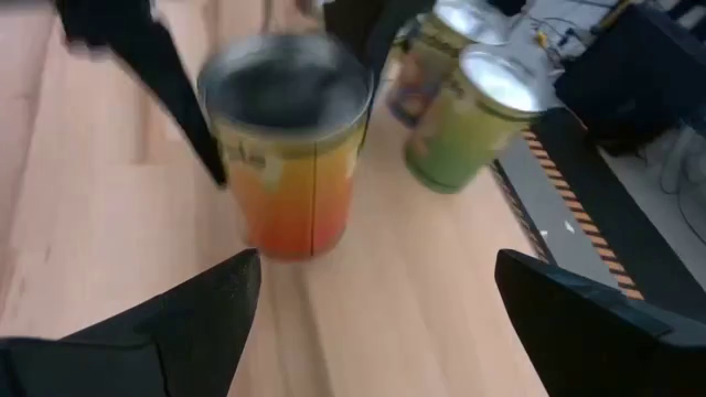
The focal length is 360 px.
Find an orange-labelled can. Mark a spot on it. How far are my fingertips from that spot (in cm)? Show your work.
Where the fingertips would meet: at (386, 260), depth: about 10.9 cm
Orange-labelled can: at (289, 154), depth: about 13.7 cm
Ahead = object depth - fingertip depth = 13.7 - 10.9 = 2.8 cm
Right of the fingertips: about -3.4 cm
Down from the fingertips: about -3.6 cm
Straight-line distance = sqrt(ahead^2 + right^2 + down^2) = sqrt(2.8^2 + (-3.4)^2 + (-3.6)^2) = 5.7 cm
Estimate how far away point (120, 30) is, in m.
0.114
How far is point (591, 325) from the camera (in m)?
0.070
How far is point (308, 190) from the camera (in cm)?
15.6
